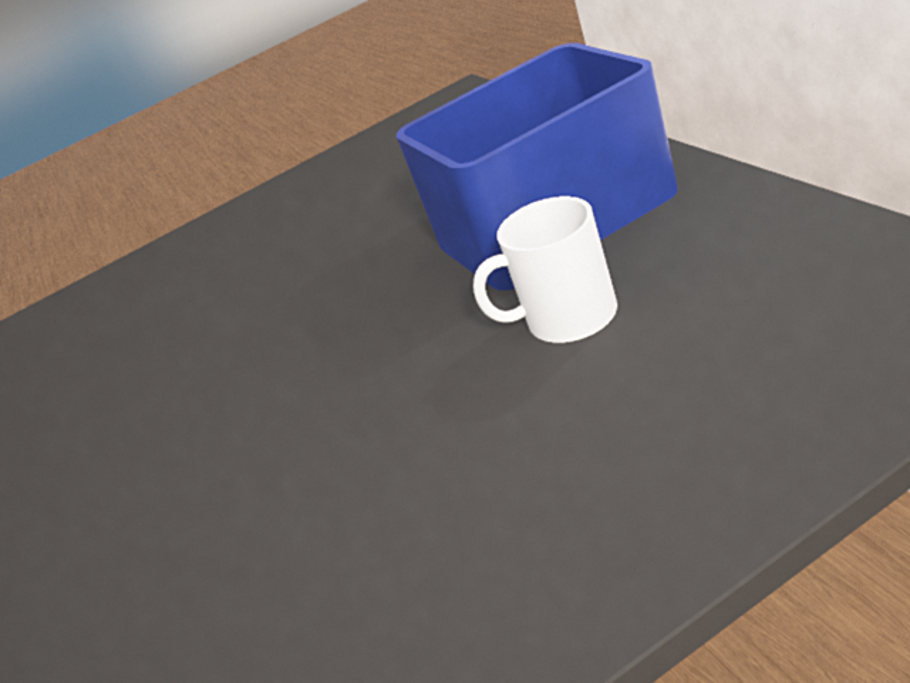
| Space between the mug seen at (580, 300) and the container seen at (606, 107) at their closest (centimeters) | 4.0 cm |
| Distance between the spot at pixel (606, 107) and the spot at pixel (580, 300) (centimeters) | 20.8 cm |
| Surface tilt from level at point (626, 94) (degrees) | 90 degrees |
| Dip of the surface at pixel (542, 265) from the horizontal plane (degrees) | 90 degrees |
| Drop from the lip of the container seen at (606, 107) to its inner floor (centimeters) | 13.2 cm |
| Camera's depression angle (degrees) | 33 degrees |
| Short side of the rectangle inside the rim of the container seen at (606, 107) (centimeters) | 15.4 cm |
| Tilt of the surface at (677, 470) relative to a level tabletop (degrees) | 0 degrees |
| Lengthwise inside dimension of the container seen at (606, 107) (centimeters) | 21.5 cm |
